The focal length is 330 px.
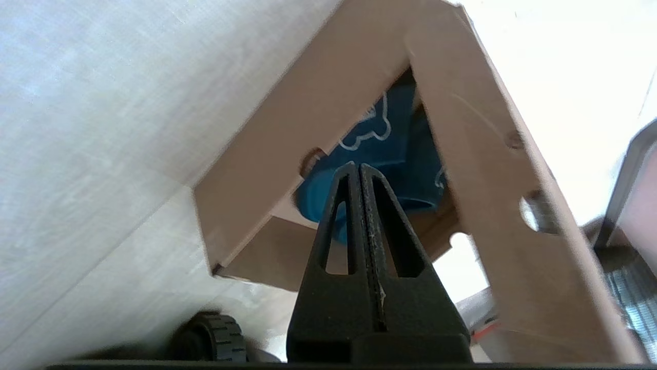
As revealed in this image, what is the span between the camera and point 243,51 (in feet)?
0.975

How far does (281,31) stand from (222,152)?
5.41 inches

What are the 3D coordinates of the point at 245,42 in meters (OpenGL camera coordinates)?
(-0.073, 0.128, -0.293)

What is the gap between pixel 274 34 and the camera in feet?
0.976

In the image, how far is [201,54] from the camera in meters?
0.285

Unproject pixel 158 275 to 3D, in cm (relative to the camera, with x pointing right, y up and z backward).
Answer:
(-22.4, -11.3, -44.2)

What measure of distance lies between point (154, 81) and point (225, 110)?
0.217 feet

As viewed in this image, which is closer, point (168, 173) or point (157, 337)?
point (168, 173)

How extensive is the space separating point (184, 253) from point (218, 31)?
0.925 ft

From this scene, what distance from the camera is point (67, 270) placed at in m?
0.377

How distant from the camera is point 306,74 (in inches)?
11.82

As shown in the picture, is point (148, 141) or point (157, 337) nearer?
point (148, 141)

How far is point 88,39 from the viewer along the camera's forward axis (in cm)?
24.6

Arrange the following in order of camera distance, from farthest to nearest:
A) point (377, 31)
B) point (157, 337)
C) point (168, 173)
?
point (157, 337) → point (168, 173) → point (377, 31)

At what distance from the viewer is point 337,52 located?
27.8 centimetres

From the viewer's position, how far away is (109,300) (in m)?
0.435

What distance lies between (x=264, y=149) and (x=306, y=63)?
0.087m
